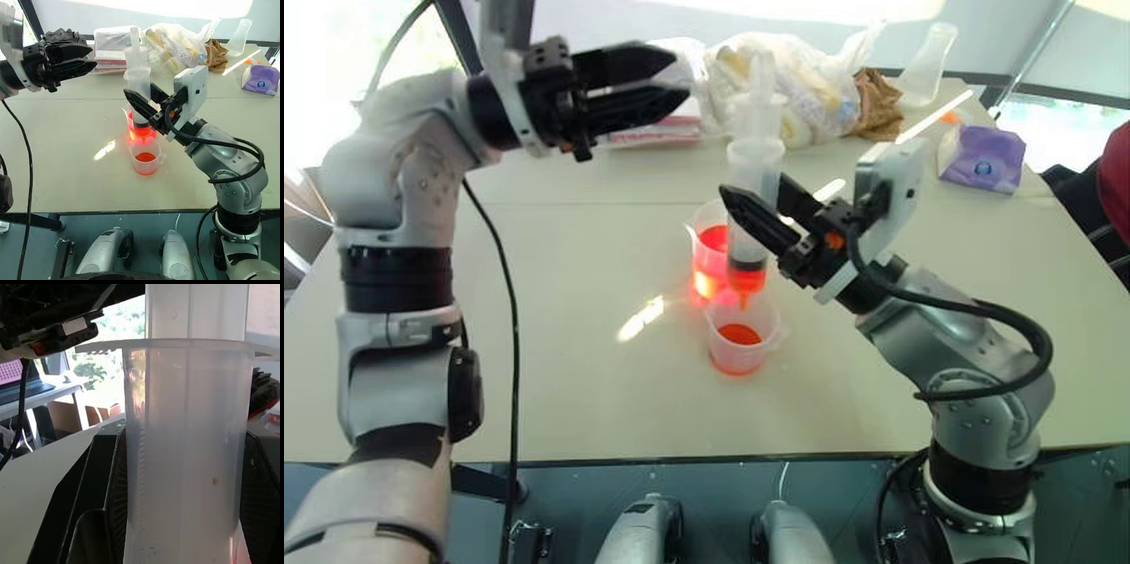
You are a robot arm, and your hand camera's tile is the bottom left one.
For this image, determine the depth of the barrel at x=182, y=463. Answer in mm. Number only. 78
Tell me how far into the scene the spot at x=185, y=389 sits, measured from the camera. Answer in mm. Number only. 73
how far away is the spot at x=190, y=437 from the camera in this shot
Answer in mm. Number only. 76
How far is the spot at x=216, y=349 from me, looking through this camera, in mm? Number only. 70
